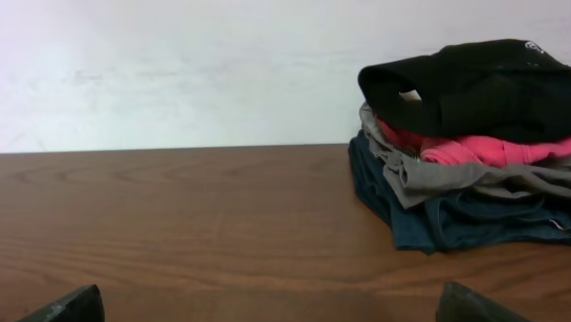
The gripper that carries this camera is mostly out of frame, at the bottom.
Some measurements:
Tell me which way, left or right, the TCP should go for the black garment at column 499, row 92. Pretty sure it's right.
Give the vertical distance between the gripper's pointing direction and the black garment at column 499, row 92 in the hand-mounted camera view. Approximately 1.9 cm up.
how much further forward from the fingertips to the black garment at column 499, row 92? The black garment at column 499, row 92 is 26.7 cm ahead.
